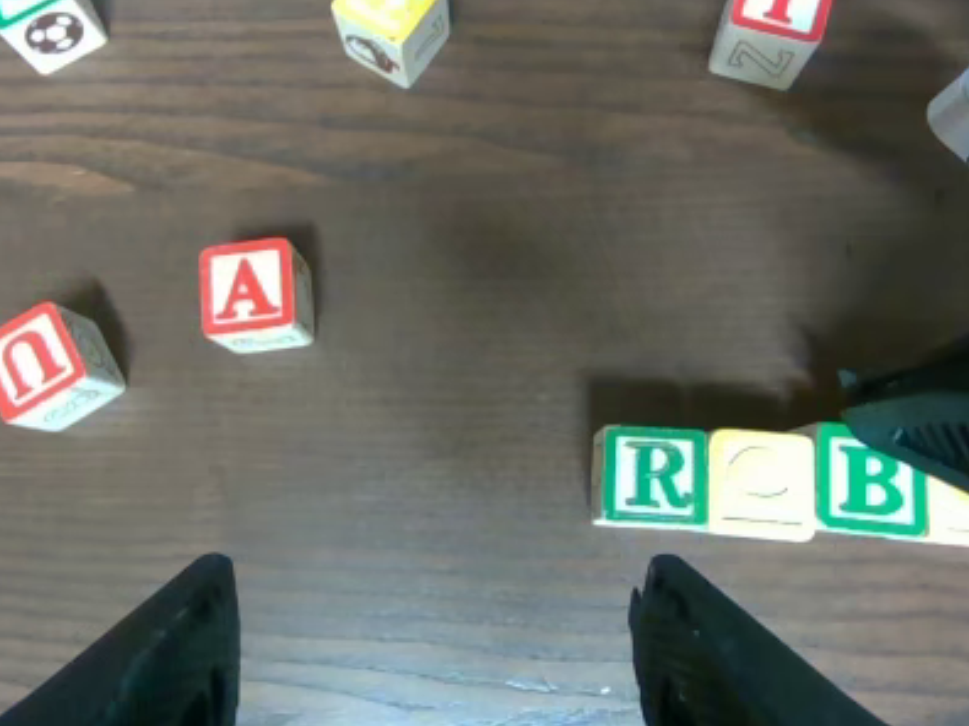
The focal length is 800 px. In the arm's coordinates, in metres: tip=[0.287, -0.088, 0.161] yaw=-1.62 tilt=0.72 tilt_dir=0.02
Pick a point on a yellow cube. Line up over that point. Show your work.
Yellow cube: at (391, 13)
Going straight down, the gripper lands at: (456, 556)
Offset right in the picture ≈ -0.022 m
Offset up in the picture ≈ 0.180 m
Picture right, in the arm's axes = (cos(yaw), sin(yaw)) = (cos(-1.62), sin(-1.62)) = (-0.049, -0.999)
Picture up, in the arm's axes = (-sin(yaw), cos(yaw)) = (0.999, -0.049)
Move = offset right * picture right + offset up * picture up = -0.022 * (-0.049, -0.999) + 0.180 * (0.999, -0.049) = (0.181, 0.013) m
New position = tip + move = (0.287, -0.088) + (0.181, 0.013) = (0.468, -0.075) m
Length of the move = sqrt(0.181^2 + 0.013^2) = 0.181 m
Lined up before moving (within 0.02 m)? 0.181 >= 0.02, so no
